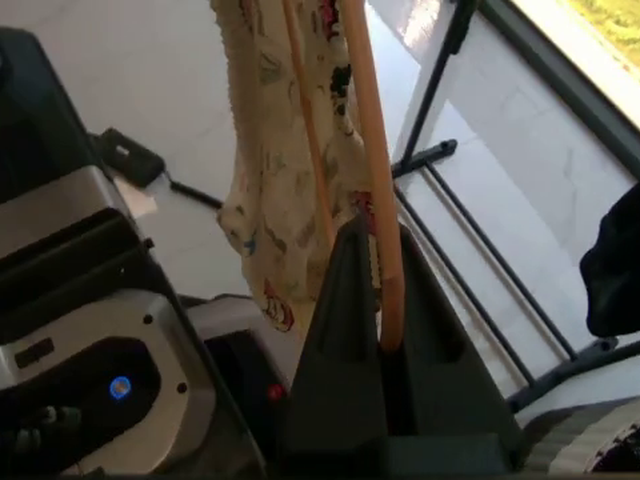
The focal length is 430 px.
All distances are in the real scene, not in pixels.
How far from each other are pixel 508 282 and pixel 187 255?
0.826 meters

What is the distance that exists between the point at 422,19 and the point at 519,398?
45.29 inches

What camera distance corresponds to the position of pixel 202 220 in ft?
3.823

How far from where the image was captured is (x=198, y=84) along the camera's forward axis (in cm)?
127.7

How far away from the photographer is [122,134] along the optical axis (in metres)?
1.240

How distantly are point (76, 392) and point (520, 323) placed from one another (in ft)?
3.227

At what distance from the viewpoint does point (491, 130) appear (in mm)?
1245

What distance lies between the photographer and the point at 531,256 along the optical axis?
1088 millimetres

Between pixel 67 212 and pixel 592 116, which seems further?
pixel 592 116

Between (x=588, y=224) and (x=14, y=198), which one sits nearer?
(x=14, y=198)

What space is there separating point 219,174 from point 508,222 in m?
0.788

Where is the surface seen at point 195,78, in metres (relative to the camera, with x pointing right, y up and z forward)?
(-0.370, 0.483, 1.294)

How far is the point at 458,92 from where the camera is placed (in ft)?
4.256

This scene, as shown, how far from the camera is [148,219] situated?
1172 millimetres

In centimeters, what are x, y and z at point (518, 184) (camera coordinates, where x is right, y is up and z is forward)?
(54.8, 15.3, 117.2)

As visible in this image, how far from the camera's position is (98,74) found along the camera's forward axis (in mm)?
1304

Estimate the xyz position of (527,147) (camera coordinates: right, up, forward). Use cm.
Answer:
(59.7, 26.7, 121.9)

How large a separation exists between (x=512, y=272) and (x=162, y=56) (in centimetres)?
119.0

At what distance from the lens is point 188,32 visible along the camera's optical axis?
4.455ft

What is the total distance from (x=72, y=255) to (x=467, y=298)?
36.33 inches

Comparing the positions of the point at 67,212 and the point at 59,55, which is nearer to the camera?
the point at 67,212
